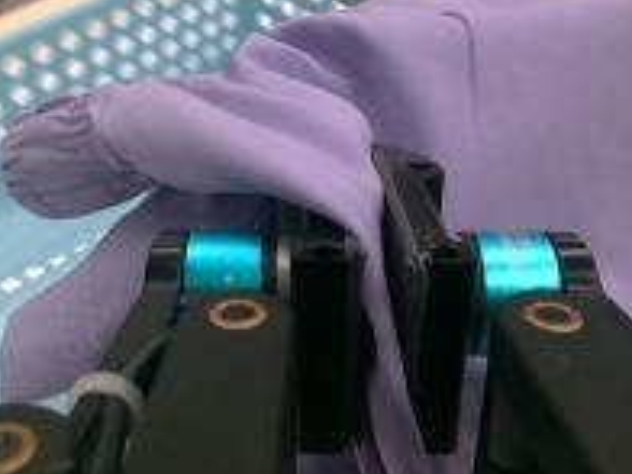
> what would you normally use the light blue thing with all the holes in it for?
it looks like a plastic basket, normally used for holding things like laundry.
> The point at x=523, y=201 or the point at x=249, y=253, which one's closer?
The point at x=249, y=253.
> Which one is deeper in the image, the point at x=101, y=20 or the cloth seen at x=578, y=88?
The point at x=101, y=20.
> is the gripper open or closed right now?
mostly closed, pinching the fabric
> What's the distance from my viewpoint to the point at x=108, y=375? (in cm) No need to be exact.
Roughly 7 cm.
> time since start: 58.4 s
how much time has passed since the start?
58.4 seconds
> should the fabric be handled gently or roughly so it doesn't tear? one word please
gently
